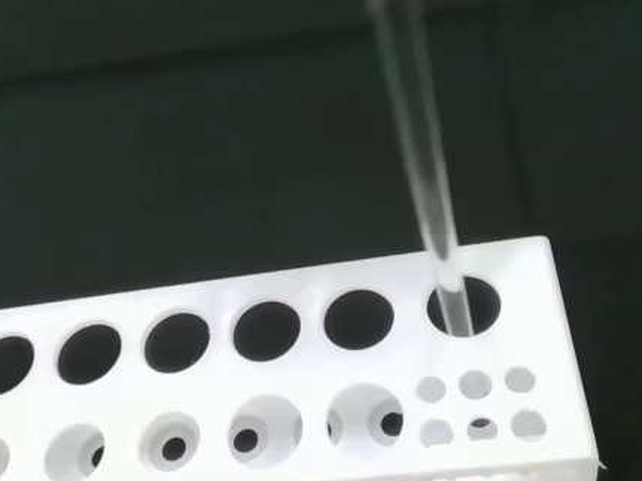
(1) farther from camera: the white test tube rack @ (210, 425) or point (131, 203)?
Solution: point (131, 203)
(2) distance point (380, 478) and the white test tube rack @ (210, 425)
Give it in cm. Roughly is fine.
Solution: 5 centimetres
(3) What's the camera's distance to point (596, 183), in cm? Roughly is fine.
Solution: 40 centimetres
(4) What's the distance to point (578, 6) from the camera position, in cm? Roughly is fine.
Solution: 46 centimetres
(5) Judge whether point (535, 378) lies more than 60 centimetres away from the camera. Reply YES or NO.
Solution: NO
